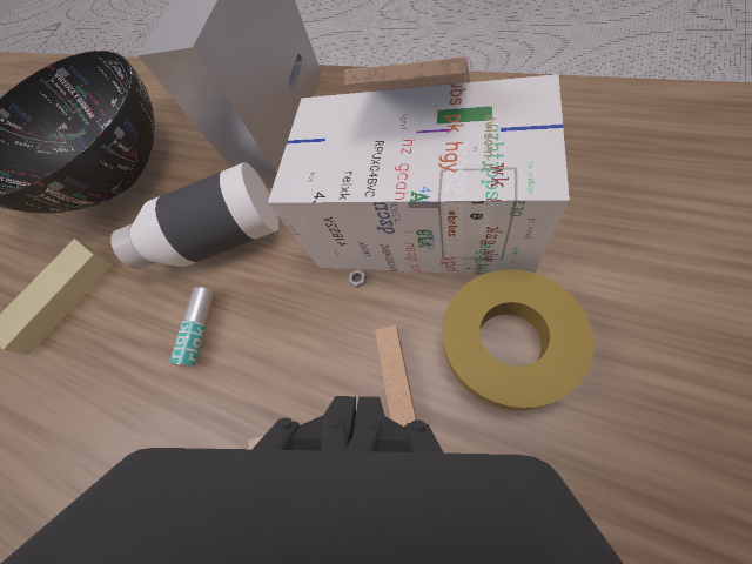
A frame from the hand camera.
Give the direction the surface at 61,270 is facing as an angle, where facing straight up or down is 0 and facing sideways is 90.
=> Roughly 0 degrees.
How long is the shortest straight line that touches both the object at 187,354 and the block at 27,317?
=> Roughly 9.4 cm.
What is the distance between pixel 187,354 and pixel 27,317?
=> Roughly 13.8 cm.
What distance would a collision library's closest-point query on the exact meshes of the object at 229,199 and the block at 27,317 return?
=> Roughly 3.9 cm.
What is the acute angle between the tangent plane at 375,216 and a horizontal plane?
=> Roughly 90 degrees.
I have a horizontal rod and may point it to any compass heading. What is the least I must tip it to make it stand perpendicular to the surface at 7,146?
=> Roughly 22 degrees.
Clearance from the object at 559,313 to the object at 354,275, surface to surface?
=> Roughly 5.6 cm.
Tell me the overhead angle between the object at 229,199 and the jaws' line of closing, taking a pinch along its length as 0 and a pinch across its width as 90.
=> Roughly 18 degrees.
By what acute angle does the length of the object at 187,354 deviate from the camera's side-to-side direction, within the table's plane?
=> Roughly 86 degrees.
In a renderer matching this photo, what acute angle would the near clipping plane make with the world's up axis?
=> Roughly 63 degrees.
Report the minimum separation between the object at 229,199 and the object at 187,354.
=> Roughly 1.9 cm.
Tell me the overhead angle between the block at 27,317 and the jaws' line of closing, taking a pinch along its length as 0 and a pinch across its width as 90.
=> Roughly 57 degrees.
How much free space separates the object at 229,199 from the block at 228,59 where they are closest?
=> Roughly 0.6 cm.
